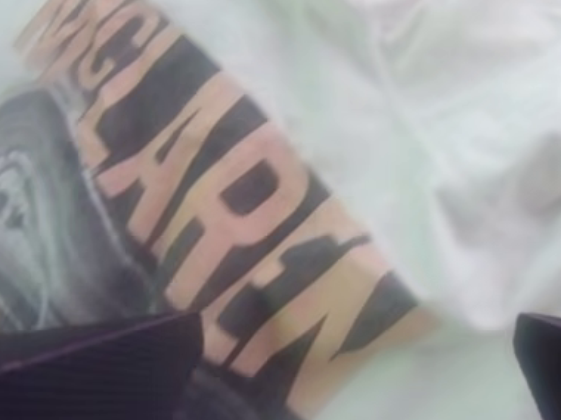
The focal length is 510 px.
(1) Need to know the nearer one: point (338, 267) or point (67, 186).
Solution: point (338, 267)
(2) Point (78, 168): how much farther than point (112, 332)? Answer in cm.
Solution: approximately 23.9 cm
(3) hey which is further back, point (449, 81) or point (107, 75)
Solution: point (107, 75)
